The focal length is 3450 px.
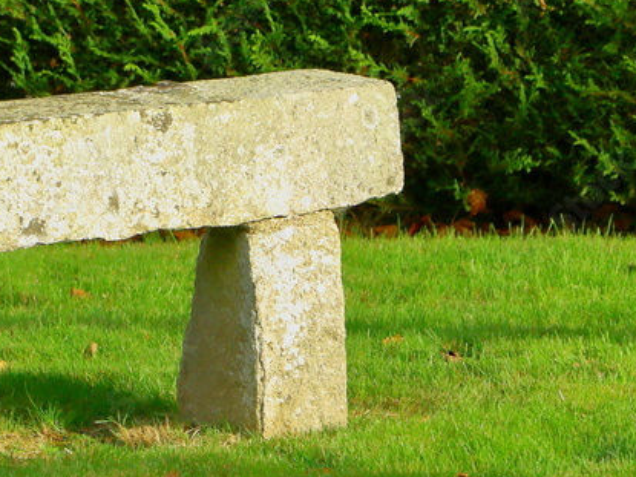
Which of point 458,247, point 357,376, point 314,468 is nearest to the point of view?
point 314,468

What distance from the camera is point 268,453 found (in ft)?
37.4

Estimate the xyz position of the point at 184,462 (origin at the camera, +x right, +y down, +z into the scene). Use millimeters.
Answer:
(-431, 723, 11144)

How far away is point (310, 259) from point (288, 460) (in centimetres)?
114

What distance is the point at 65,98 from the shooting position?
39.5 feet

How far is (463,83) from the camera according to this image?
60.9 ft

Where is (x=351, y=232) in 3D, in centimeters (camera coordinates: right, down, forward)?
(19, -3, 1962)

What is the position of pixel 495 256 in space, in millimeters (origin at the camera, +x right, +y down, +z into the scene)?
(885, 92, 17238)

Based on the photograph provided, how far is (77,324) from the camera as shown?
15.3 m

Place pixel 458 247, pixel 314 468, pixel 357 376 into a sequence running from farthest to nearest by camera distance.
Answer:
1. pixel 458 247
2. pixel 357 376
3. pixel 314 468

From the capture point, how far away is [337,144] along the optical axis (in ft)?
39.3

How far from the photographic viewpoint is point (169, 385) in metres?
13.3

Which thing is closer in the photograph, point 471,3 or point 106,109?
point 106,109

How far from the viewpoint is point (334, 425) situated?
12.2 meters

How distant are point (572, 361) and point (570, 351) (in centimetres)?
28

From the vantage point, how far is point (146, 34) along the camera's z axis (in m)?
18.7

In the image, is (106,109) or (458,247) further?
(458,247)

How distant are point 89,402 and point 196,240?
603 cm

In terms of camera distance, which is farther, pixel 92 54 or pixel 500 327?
pixel 92 54

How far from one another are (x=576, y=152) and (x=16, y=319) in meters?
4.43

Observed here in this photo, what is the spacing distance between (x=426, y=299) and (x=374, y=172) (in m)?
3.85

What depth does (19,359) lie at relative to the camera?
14.1 meters

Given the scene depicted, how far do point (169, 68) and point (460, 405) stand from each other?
7141mm
